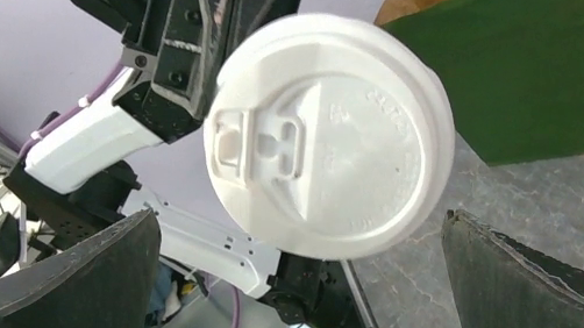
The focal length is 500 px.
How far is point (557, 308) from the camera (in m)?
0.08
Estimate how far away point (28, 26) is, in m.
0.70
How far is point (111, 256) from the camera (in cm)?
11.3
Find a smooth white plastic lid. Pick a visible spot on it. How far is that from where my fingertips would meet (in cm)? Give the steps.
Where the fingertips would meet: pixel (299, 220), depth ≈ 15.0 cm
Smooth white plastic lid: pixel (329, 126), depth ≈ 16.8 cm
Forward = object depth - fingertip depth = 16.8 - 15.0 = 1.8 cm
Right of the fingertips ≈ 1.0 cm
Down from the fingertips ≈ -2.9 cm
Straight-line distance = √(forward² + right² + down²) = √(1.8² + 1.0² + (-2.9)²) = 3.6 cm
